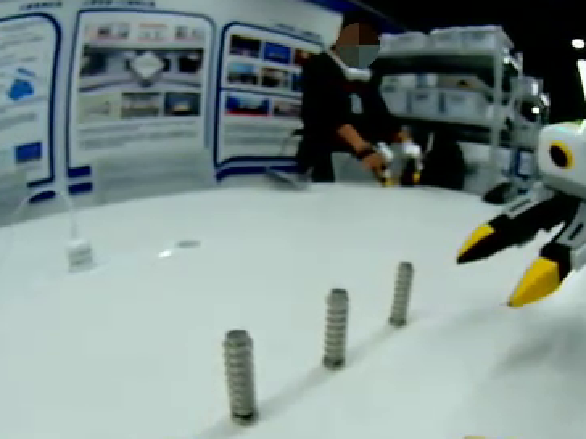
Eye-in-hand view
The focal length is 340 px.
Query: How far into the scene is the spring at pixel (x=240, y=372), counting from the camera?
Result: 0.161 m
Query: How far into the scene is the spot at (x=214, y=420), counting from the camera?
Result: 0.170 m
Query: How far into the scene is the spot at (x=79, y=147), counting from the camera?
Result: 1.727 m
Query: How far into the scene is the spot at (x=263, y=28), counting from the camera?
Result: 2.304 m
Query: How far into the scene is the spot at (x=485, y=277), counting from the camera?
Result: 0.414 m
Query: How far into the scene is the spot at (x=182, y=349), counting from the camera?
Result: 0.240 m
